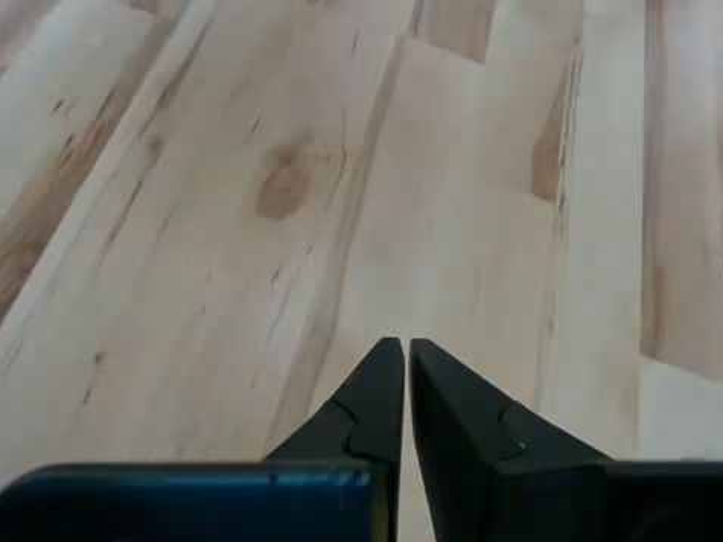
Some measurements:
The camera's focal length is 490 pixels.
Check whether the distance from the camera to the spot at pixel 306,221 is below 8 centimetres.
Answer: no
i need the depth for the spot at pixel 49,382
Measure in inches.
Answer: about 5.7 inches
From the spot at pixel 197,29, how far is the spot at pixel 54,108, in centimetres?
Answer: about 6.6 centimetres
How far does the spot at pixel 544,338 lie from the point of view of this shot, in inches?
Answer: about 7.4 inches
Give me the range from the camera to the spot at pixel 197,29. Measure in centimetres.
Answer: about 20.6 centimetres
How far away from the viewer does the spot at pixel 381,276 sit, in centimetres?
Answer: about 18.3 centimetres
